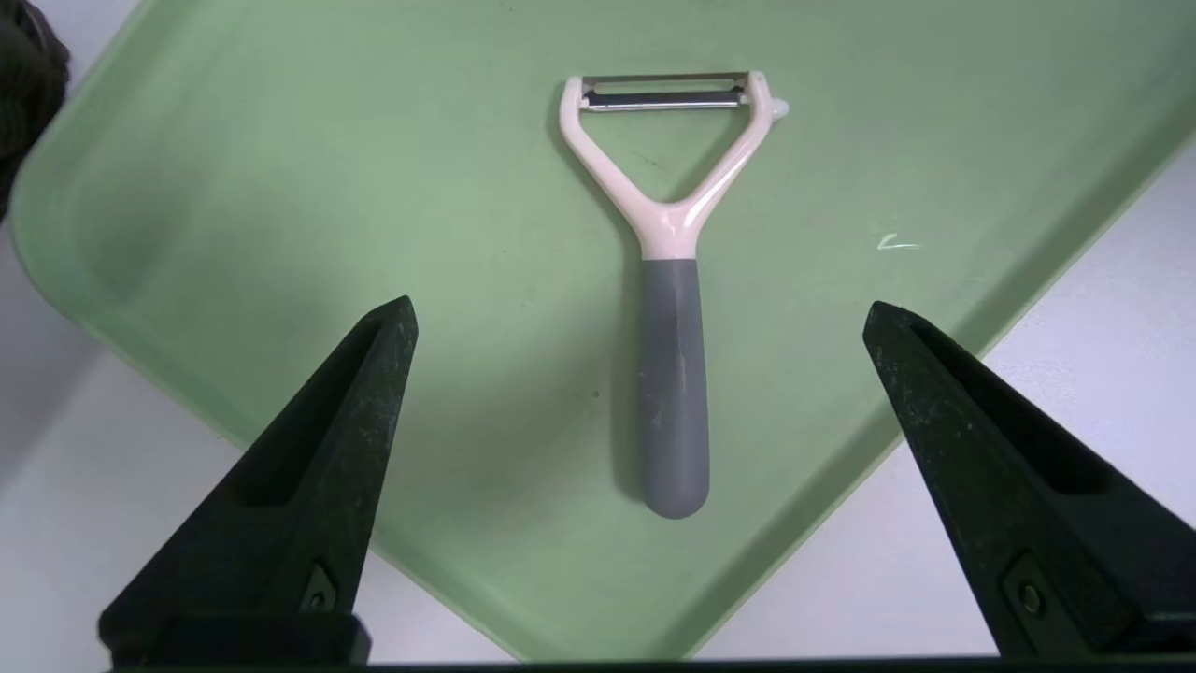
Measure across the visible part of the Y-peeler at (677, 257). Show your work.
Real size: about 14.3 cm
Edge pixels: (672, 74), (686, 516)
Apparent size = sqrt((686 - 672)^2 + (516 - 74)^2) = 442 px
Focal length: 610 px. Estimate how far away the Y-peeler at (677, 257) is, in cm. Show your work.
Distance = focal length * real size / apparent size = 610 * 14.3 / 442 = 19.7 cm
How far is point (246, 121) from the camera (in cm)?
19.3
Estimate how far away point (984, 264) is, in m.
0.20
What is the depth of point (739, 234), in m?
0.20
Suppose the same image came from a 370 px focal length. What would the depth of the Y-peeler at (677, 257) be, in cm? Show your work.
Distance = focal length * real size / apparent size = 370 * 14.3 / 442 = 12.0 cm
